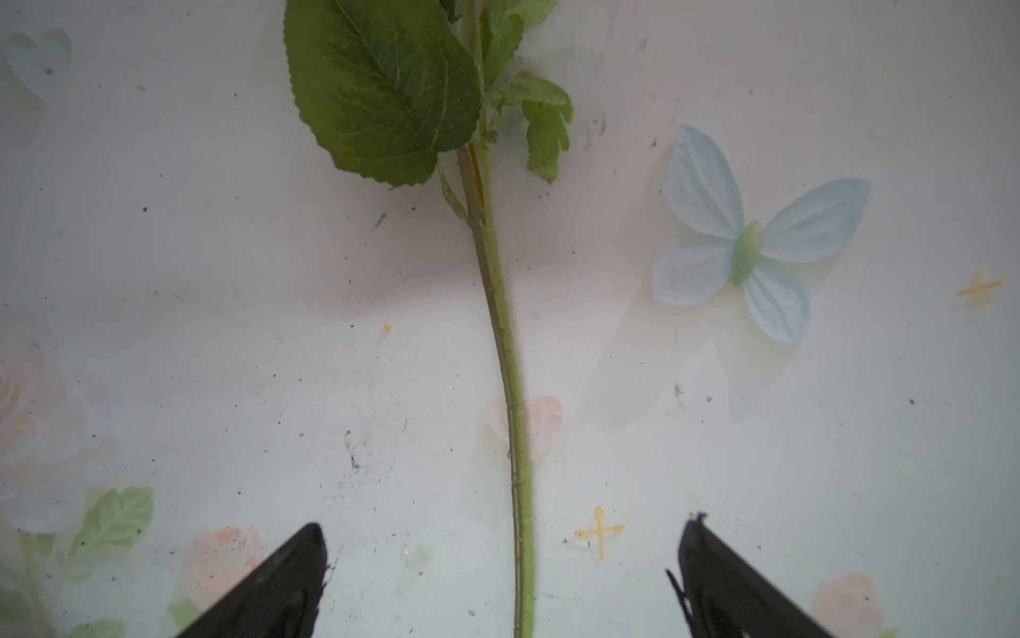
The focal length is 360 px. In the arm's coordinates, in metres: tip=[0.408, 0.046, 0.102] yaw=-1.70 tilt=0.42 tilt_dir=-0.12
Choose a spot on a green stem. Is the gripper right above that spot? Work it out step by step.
Green stem: pixel (494, 284)
Where the gripper would land: (503, 429)
Gap right in the picture ≈ -0.006 m
Gap up in the picture ≈ 0.070 m
Picture right, in the arm's axes = (cos(yaw), sin(yaw)) = (cos(-1.70), sin(-1.70)) = (-0.129, -0.992)
Picture up, in the arm's axes = (-sin(yaw), cos(yaw)) = (0.992, -0.129)
Move = gap right × picture right + gap up × picture up = -0.006 × (-0.129, -0.992) + 0.070 × (0.992, -0.129) = (0.070, -0.003) m
Goal = tip + move = (0.408, 0.046) + (0.070, -0.003) = (0.478, 0.043) m
Length of the move = √(0.070² + (-0.003)²) = 0.070 m
Lined up (within 0.02 m)? 0.070 ≥ 0.02, so no
